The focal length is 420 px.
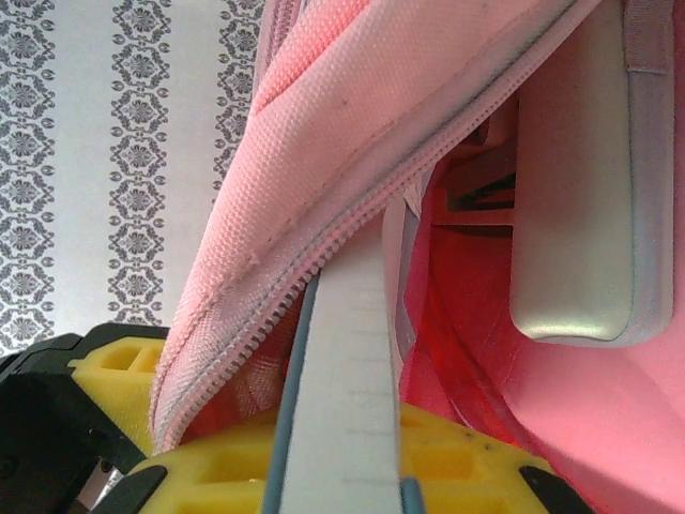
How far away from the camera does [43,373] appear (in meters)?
0.13

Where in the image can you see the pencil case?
[578, 214]

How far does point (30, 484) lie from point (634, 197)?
0.785ft

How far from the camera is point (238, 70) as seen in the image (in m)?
0.61

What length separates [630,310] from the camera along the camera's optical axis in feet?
0.56

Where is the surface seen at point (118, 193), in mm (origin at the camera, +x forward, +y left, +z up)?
(572, 307, 94)

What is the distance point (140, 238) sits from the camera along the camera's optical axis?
587 millimetres

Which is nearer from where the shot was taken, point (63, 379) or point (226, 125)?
point (63, 379)

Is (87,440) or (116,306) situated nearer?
(87,440)

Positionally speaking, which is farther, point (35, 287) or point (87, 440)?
point (35, 287)

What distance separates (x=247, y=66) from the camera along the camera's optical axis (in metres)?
0.61

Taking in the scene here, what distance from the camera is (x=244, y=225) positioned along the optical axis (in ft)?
0.24

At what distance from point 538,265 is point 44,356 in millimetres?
201

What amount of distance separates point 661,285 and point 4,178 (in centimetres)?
67.2

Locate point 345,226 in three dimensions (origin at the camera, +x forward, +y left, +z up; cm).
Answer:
(8.3, 0.0, 0.7)

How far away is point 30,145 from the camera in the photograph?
532mm

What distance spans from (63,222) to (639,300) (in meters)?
0.63

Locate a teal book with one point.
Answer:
(337, 428)

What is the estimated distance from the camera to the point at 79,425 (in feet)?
0.46
